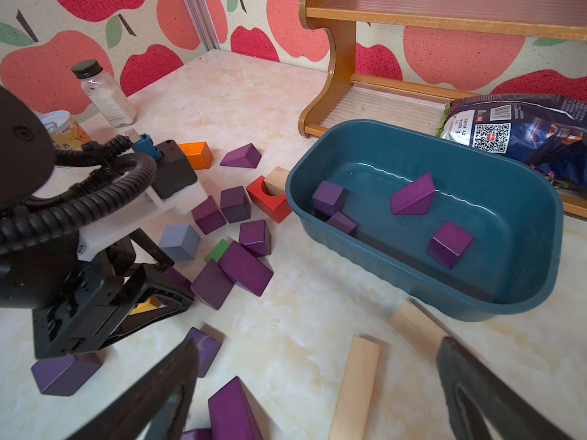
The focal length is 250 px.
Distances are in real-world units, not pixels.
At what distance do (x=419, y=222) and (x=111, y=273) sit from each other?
0.292 meters

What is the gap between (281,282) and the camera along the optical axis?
0.910 ft

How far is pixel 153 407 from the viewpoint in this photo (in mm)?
80

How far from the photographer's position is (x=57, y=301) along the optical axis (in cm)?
16.9

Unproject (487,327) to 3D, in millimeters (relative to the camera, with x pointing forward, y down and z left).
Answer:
(212, 91, -177)

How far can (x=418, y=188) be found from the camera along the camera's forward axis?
0.273m

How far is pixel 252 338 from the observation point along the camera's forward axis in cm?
24.9

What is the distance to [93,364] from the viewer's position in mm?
256

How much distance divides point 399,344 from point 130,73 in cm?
79.5

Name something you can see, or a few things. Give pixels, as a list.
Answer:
- teal storage bin (419, 281)

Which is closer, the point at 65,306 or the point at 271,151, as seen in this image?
the point at 65,306

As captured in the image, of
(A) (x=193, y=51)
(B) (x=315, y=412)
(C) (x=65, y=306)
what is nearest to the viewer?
(C) (x=65, y=306)

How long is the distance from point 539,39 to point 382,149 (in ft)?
0.893

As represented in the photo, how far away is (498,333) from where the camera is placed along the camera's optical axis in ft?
0.683

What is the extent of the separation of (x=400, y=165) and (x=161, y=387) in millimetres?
318

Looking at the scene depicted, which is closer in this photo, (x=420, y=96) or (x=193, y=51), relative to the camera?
(x=420, y=96)

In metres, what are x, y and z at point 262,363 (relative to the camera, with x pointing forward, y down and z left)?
(0.235, 0.123, 0.027)

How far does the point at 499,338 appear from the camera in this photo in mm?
206
